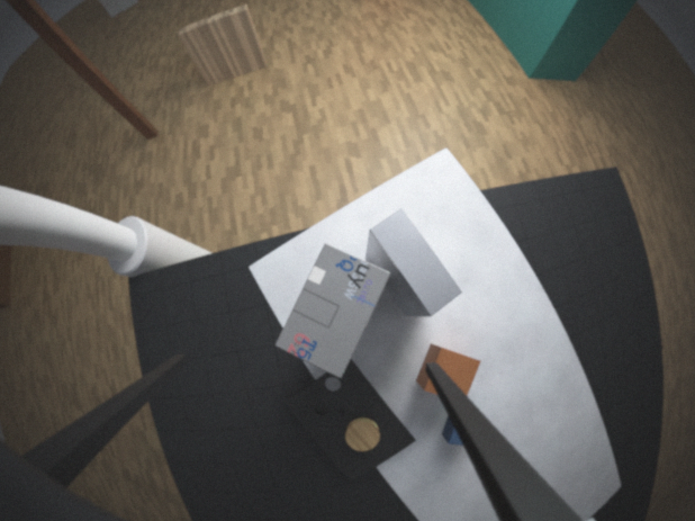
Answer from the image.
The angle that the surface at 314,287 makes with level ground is 0 deg.
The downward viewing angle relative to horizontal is 80 deg.
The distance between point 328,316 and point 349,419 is 191 mm.
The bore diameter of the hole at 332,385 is 19 mm.
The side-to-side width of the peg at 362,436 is 39 mm.
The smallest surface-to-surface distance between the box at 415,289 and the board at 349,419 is 81 mm.
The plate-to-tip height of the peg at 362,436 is 12 mm.
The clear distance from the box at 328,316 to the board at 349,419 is 6 mm.
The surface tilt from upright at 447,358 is 90 deg.
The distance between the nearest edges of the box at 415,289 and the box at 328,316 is 10 mm.
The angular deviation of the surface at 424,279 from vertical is 90 deg.
